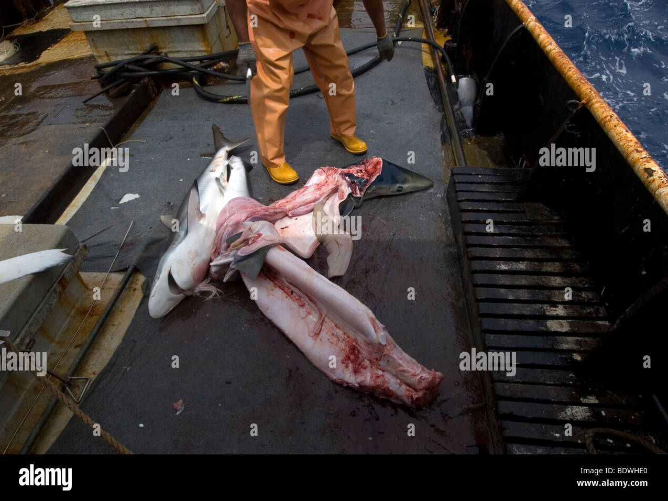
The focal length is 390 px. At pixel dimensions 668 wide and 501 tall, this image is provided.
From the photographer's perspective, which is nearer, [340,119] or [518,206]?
[518,206]

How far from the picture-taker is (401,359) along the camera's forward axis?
2231mm

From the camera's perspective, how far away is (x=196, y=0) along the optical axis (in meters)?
5.16

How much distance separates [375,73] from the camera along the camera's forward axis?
567cm

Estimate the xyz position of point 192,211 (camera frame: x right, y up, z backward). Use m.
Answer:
(-1.18, 0.32, -3.20)

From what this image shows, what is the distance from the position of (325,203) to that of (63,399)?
221 centimetres

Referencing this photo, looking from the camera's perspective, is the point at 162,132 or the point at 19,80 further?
the point at 19,80

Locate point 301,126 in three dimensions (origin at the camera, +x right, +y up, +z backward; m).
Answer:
(-0.40, 1.53, -4.75)

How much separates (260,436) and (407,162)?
2.95m

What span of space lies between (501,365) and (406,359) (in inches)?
22.3

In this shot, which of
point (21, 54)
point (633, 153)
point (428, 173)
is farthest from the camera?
point (21, 54)

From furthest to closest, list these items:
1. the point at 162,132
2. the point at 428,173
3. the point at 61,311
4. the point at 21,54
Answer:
1. the point at 21,54
2. the point at 162,132
3. the point at 428,173
4. the point at 61,311

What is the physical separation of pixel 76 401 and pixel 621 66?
35.9 feet

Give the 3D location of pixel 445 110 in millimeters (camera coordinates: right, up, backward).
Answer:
(1411, 1771, -4889)

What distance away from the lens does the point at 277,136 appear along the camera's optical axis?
3716mm

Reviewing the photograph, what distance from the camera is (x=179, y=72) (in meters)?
5.43

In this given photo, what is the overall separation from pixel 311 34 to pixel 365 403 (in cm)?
311

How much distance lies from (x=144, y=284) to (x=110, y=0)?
14.4 feet

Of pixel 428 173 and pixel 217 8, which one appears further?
pixel 217 8

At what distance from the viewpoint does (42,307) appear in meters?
2.48

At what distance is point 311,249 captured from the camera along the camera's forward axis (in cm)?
302

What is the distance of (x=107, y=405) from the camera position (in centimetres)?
240

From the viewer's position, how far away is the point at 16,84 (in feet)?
20.9
